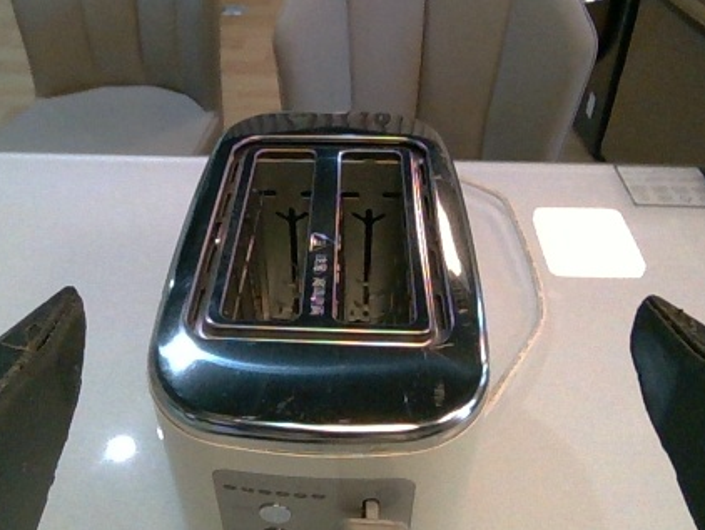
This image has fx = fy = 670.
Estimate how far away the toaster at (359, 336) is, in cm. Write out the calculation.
True size ≈ 14.9 cm
Edge pixels: (152, 336), (485, 336)
Size in pixels = 485 − 152 = 333 px
Depth = focal length × true size / size in pixels = 670 × 14.9 / 333 = 30.0 cm
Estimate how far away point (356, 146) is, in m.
0.427
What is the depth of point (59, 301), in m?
0.094
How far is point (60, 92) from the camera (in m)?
1.520
